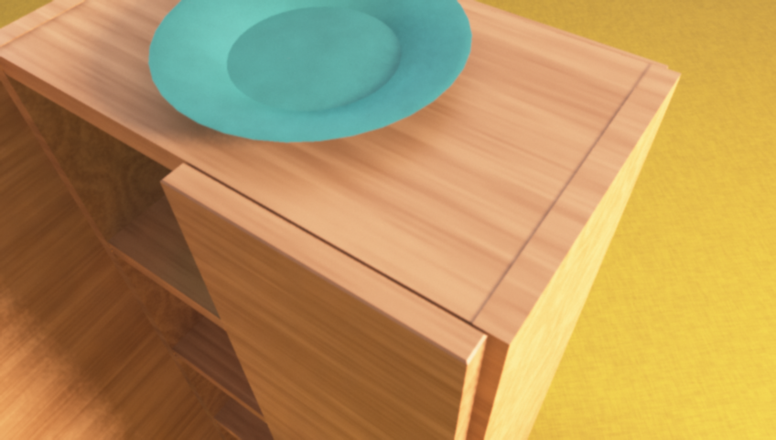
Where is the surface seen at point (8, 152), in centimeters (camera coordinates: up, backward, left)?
(4.1, -37.6, 23.3)

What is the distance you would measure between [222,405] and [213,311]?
355 millimetres

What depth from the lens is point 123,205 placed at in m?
0.46

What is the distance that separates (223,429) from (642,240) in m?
0.79

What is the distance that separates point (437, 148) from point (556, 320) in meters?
0.12

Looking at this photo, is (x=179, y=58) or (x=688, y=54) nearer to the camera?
(x=179, y=58)

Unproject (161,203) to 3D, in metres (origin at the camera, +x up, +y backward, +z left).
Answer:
(0.014, -0.490, 0.182)

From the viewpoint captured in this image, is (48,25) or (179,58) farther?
(48,25)

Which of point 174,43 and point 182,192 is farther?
point 174,43

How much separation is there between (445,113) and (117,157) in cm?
26.5

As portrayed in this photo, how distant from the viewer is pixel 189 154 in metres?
0.28

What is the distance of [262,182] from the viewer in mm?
268

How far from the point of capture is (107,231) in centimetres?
46.2

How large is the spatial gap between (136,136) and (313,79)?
0.294 feet

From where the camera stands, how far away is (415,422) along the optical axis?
27.9 centimetres

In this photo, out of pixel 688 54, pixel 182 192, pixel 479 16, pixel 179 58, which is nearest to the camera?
pixel 182 192

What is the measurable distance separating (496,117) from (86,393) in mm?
438

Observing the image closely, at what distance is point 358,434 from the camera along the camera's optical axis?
350 millimetres

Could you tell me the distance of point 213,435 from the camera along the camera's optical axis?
0.76 m

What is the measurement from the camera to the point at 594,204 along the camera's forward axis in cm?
25.5

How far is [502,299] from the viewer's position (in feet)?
0.74

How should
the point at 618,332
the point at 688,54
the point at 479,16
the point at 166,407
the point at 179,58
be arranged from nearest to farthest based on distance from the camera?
the point at 179,58
the point at 479,16
the point at 166,407
the point at 618,332
the point at 688,54

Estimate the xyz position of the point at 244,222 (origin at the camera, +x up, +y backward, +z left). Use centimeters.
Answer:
(-0.1, -25.4, 5.9)
